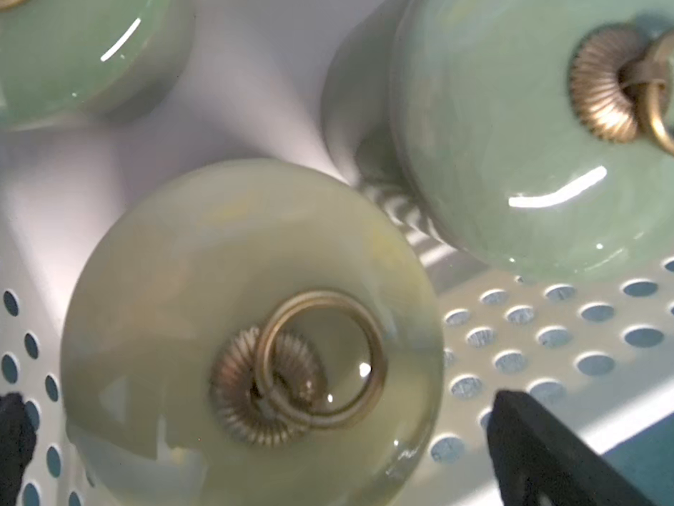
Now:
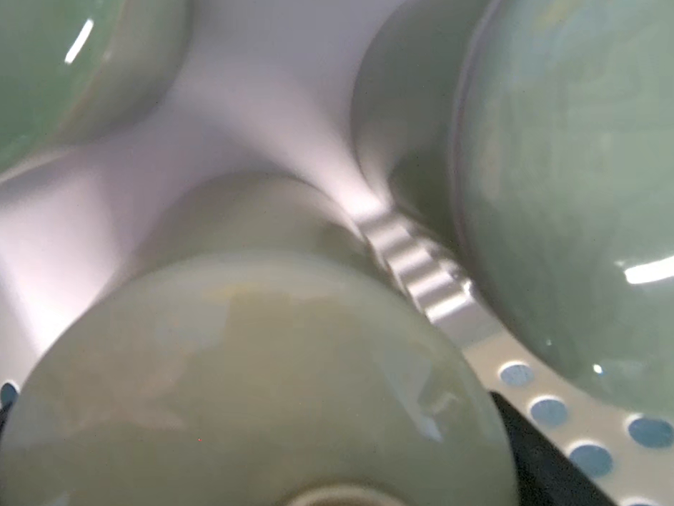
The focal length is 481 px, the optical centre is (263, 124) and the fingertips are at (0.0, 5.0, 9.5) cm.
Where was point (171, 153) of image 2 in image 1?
[172, 142]
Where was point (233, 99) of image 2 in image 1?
[225, 97]
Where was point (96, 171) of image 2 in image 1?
[109, 157]
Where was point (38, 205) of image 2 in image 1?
[57, 185]
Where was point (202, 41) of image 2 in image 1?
[201, 52]
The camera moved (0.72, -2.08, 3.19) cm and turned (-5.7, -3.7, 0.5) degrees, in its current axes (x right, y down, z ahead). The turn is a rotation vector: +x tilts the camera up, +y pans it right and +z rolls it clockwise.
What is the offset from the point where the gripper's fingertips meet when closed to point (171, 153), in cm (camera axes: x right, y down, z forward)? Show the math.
Same point in image 1: (172, 142)
Lens distortion: small
Corrected for the turn = (172, 142) rotated by (5.7, 3.7, -0.5) degrees = (204, 95)
Parallax in y = 95 - 153 = -58 px
Pixels from centre = 95 - 124 = -29 px
Depth = (focal length * move down - pixels from centre * move ahead) / parallax = (481 * (-2.08) - (-29) * 3.19) / (-58) = (-1000.48 - (-92.51)) / (-58) = -907.97 / (-58) = 15.7 cm
Right of the camera = (x - centre x) * depth / focal length = (171 - 263) * 15.7 / 481 = -3.0 cm
Down from the camera = (y - centre y) * depth / focal length = (153 - 124) * 15.7 / 481 = 0.9 cm
Offset = (right, down, depth) - fingertips = (-3.0, 0.9, 15.7) - (0.0, 5.0, 9.5) = (-3.0, -4.1, 6.2) cm
Between the fingers? no
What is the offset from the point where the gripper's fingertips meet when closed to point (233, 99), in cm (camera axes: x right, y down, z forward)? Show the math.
Same point in image 1: (225, 97)
Lens distortion: small
Corrected for the turn = (225, 97) rotated by (5.7, 3.7, -0.5) degrees = (255, 49)
Parallax in y = 49 - 99 = -50 px
Pixels from centre = 49 - 124 = -75 px
Depth = (focal length * move down - pixels from centre * move ahead) / parallax = (481 * (-2.08) - (-75) * 3.19) / (-50) = (-1000.48 - (-239.25)) / (-50) = -761.23 / (-50) = 15.2 cm
Right of the camera = (x - centre x) * depth / focal length = (233 - 263) * 15.2 / 481 = -0.9 cm
Down from the camera = (y - centre y) * depth / focal length = (99 - 124) * 15.2 / 481 = -0.8 cm
Offset = (right, down, depth) - fingertips = (-0.9, -0.8, 15.2) - (0.0, 5.0, 9.5) = (-0.9, -5.8, 5.7) cm
Between the fingers? no
